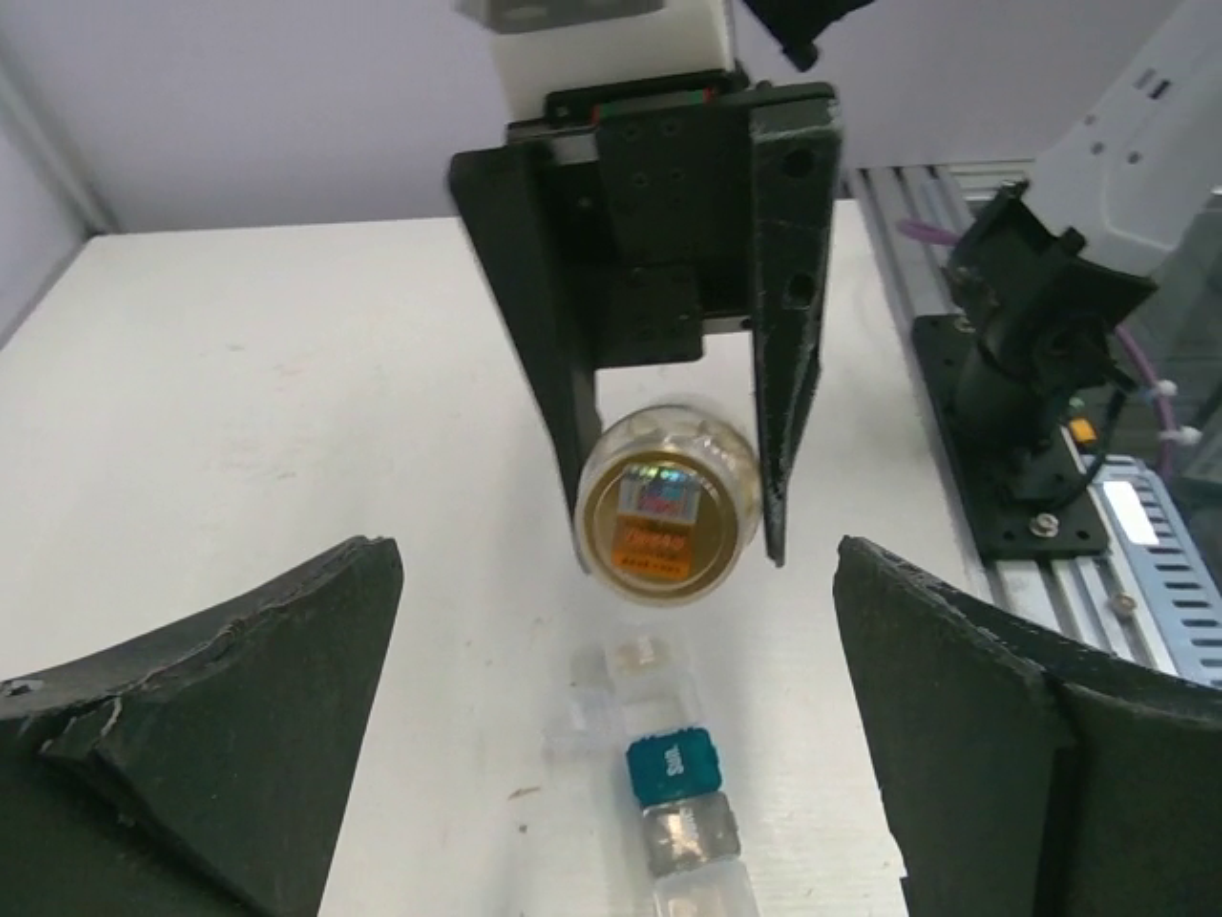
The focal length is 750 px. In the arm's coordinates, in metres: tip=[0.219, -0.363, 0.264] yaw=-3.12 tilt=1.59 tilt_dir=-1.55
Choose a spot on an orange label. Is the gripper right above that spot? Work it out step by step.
Orange label: pixel (652, 549)
Where the gripper would land: (665, 848)
Error right in the image ≈ 0.006 m
Error up in the image ≈ 0.016 m
Image right, in the arm's axes = (cos(yaw), sin(yaw)) = (cos(-3.12), sin(-3.12)) = (-1.000, -0.022)
Image up, in the arm's axes = (-sin(yaw), cos(yaw)) = (0.022, -1.000)
Move = error right × image right + error up × image up = 0.006 × (-1.000, -0.022) + 0.016 × (0.022, -1.000) = (-0.006, -0.016) m
New position = tip + move = (0.219, -0.363) + (-0.006, -0.016) = (0.213, -0.379) m
Distance to move = √((-0.006)² + (-0.016)²) = 0.017 m
Lined up (within 0.02 m)? 0.017 < 0.02, so yes
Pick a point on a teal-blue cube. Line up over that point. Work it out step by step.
Teal-blue cube: pixel (673, 765)
Where the gripper would land: (665, 848)
Error right in the image ≈ 0.005 m
Error up in the image ≈ 0.035 m
Image right, in the arm's axes = (cos(yaw), sin(yaw)) = (cos(-3.12), sin(-3.12)) = (-1.000, -0.022)
Image up, in the arm's axes = (-sin(yaw), cos(yaw)) = (0.022, -1.000)
Move = error right × image right + error up × image up = 0.005 × (-1.000, -0.022) + 0.035 × (0.022, -1.000) = (-0.004, -0.035) m
New position = tip + move = (0.219, -0.363) + (-0.004, -0.035) = (0.215, -0.398) m
Distance to move = √((-0.004)² + (-0.035)²) = 0.035 m
Already lined up (within 0.02 m)? 0.035 ≥ 0.02, so no
